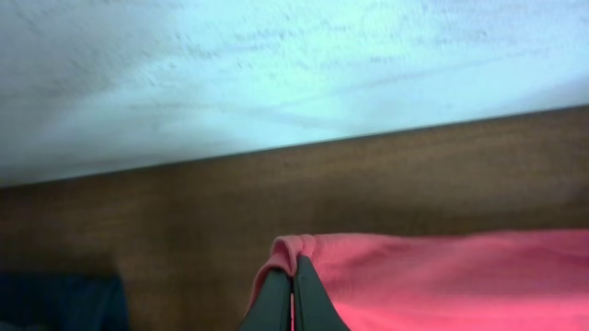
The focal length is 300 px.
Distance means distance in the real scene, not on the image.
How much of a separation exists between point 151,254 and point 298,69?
192 mm

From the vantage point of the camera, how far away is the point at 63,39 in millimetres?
130

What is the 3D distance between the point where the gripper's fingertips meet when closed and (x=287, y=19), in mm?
110

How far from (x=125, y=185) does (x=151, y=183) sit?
0.024 m

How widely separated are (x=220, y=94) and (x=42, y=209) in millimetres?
210

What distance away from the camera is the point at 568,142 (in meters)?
0.269

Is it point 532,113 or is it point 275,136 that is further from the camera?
point 532,113

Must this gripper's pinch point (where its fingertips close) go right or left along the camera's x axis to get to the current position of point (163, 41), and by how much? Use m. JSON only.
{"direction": "left", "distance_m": 0.061}

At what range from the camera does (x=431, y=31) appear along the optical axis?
15.8 centimetres

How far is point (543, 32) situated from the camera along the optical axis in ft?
0.566

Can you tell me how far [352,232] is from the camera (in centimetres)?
24.8

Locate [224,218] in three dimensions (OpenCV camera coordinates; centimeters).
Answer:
(-6.1, 4.4, 25.5)

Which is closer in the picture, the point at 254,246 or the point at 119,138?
the point at 119,138

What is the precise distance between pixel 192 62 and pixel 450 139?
231 millimetres

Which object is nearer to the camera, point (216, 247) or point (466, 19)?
point (466, 19)

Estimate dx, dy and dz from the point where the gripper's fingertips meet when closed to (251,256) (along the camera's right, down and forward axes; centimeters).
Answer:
(-3.5, 4.0, 14.9)

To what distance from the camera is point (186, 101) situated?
0.187 m

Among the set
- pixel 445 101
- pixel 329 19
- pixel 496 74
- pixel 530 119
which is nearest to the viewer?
pixel 329 19

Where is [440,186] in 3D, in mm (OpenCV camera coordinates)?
(126, 17, 259)

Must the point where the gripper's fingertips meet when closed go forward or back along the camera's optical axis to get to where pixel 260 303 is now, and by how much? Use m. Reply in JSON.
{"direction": "back", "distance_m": 0.031}

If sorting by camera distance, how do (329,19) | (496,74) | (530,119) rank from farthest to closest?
(530,119), (496,74), (329,19)

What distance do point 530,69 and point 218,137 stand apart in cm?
23.4

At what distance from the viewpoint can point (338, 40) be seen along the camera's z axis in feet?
0.509

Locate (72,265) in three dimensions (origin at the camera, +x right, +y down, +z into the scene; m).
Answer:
(-0.185, 0.082, 0.245)

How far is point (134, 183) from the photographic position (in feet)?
0.876

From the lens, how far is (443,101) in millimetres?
234

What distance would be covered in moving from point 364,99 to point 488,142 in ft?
0.462
